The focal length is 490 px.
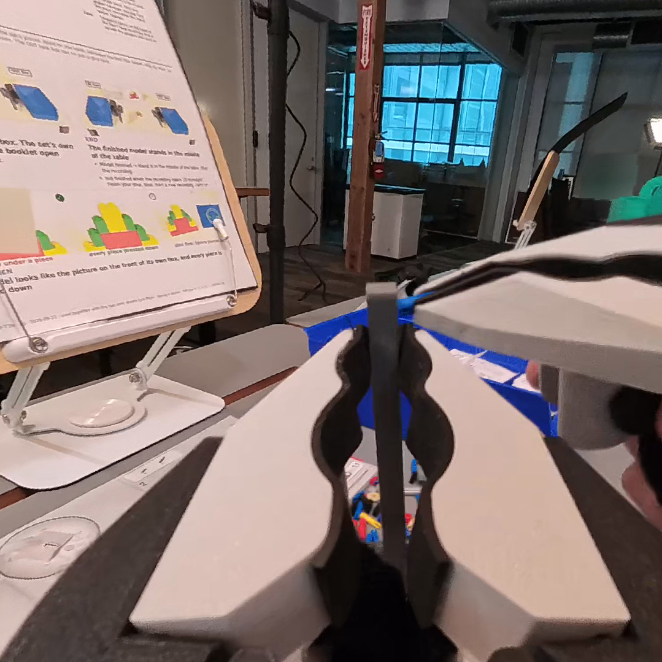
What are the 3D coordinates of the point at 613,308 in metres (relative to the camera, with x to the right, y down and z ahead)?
(0.065, -0.004, 0.106)

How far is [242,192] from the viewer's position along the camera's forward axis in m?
2.36

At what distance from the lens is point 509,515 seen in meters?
0.07

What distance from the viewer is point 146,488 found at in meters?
0.44

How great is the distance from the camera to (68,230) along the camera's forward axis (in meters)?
0.45

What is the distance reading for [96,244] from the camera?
467mm

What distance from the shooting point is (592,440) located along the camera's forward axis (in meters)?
0.14

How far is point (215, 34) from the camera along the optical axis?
4.86m

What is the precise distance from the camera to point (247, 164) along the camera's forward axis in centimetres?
538.4

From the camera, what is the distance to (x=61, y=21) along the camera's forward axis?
497 mm

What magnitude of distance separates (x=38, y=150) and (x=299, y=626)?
0.48m

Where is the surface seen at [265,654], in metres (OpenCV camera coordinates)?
(-0.008, 0.040, 0.058)

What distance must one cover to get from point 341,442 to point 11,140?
1.458 feet

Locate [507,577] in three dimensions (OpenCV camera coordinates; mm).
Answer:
(25, 35, 63)
